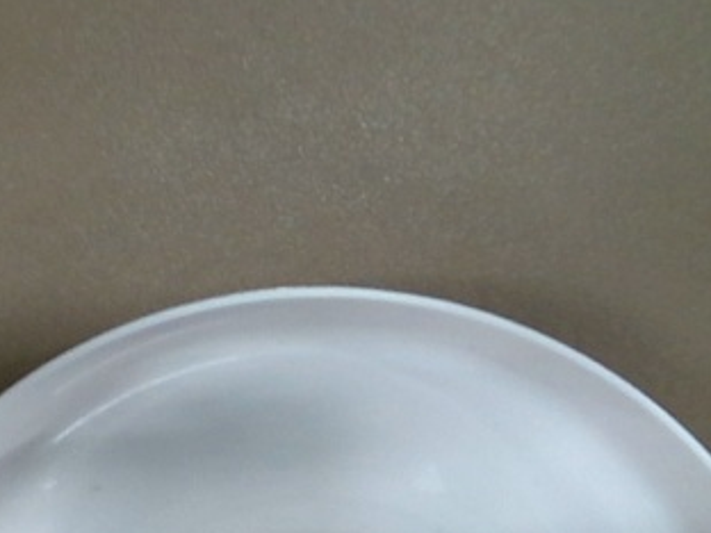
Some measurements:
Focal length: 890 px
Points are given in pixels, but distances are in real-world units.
- the point at (x=399, y=392) ↔ the point at (x=415, y=338) distance: 0.4 inches.
- the point at (x=634, y=115) vs the point at (x=124, y=347) nearer: The point at (x=124, y=347).
- depth at the white plate at (x=422, y=458): 6.7 inches.
- depth to the point at (x=415, y=338): 6.5 inches.
- dist the white plate at (x=422, y=458) to the point at (x=634, y=115): 3.1 inches.
- camera depth of the point at (x=399, y=392): 6.6 inches.
